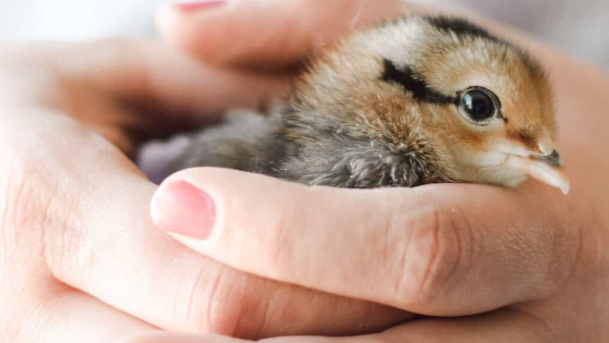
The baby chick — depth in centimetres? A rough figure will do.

about 25 centimeters

